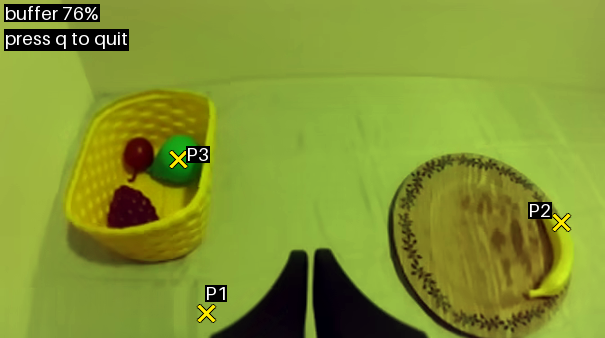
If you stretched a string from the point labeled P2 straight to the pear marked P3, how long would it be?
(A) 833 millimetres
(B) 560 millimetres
(B)
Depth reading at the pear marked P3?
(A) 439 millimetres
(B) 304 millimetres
(A)
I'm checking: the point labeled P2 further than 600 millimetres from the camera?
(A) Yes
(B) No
(B)
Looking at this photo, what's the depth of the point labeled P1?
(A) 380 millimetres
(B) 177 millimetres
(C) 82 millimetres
(A)
